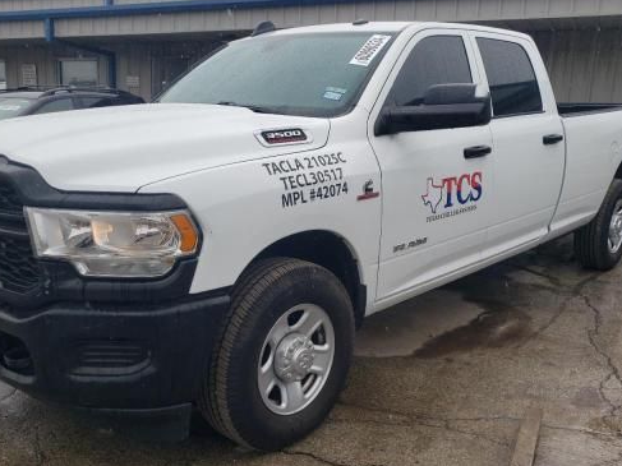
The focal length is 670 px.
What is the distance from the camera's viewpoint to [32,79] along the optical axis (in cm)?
1558

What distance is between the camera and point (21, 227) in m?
2.37

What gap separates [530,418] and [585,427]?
25 cm

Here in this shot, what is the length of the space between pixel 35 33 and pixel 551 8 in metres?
10.0

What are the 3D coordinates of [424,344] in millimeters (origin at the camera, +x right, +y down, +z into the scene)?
(736, 722, 4380)

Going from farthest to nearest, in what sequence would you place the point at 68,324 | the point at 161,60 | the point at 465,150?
the point at 161,60, the point at 465,150, the point at 68,324

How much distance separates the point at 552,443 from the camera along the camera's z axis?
3101mm

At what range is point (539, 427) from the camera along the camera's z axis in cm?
323

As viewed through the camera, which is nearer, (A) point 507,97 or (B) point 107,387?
(B) point 107,387

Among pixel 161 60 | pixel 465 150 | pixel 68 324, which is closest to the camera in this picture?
pixel 68 324

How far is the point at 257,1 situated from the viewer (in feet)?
37.4

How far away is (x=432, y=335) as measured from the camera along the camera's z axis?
14.9 feet

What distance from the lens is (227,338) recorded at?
8.43 feet

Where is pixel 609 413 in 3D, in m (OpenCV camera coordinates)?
(1.50, 0.91, 3.44)

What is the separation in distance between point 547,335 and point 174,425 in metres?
2.94

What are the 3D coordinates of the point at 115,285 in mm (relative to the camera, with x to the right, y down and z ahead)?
(-683, 183, 2300)

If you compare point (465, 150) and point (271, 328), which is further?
point (465, 150)

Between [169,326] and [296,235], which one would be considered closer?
[169,326]

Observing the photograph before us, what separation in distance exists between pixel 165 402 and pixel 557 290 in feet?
13.5

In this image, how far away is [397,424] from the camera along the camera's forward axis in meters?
3.27

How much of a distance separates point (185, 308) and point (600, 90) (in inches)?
421

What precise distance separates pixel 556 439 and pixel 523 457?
0.33 metres

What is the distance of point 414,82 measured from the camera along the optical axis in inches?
144
